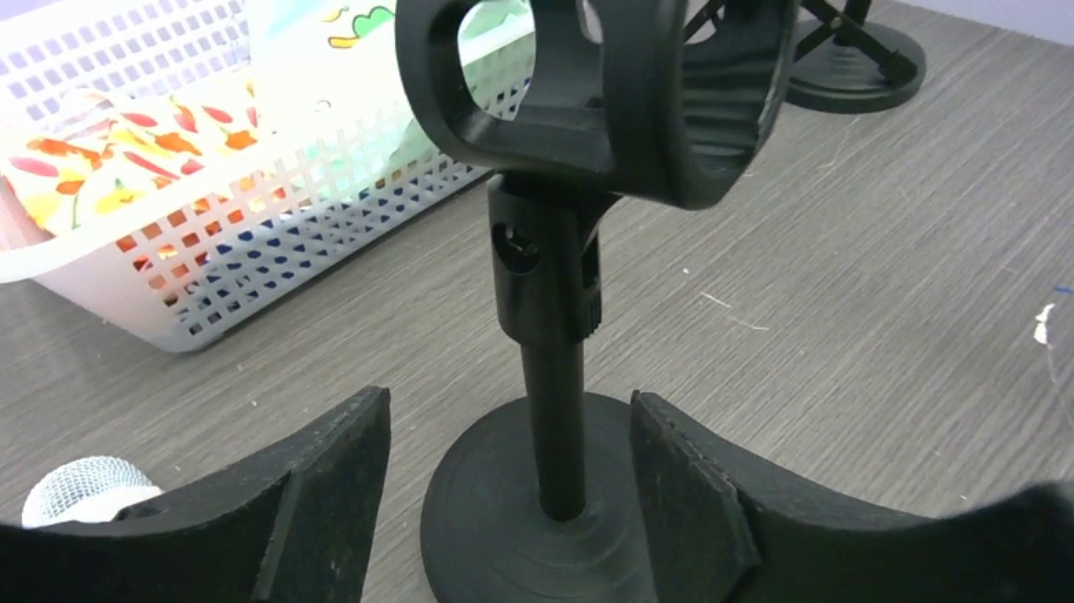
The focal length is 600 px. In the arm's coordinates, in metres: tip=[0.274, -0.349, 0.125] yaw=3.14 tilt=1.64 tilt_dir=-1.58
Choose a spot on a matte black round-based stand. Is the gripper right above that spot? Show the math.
Matte black round-based stand: pixel (544, 552)
Going straight down, the gripper lands at: (510, 405)
Offset right in the image ≈ 0.003 m
Offset up in the image ≈ 0.001 m
Image right, in the arm's axes = (cos(yaw), sin(yaw)) = (cos(3.14), sin(3.14)) = (-1.000, 0.002)
Image up, in the arm's axes = (-sin(yaw), cos(yaw)) = (-0.002, -1.000)
Move = offset right · image right + offset up · image up = 0.003 · (-1.000, 0.002) + 0.001 · (-0.002, -1.000) = (-0.003, -0.001) m
New position = tip + move = (0.274, -0.349) + (-0.003, -0.001) = (0.271, -0.350) m
Length of the move = √((-0.003)² + (-0.001)²) = 0.003 m
Lined up (within 0.02 m)? 0.003 < 0.02, so yes
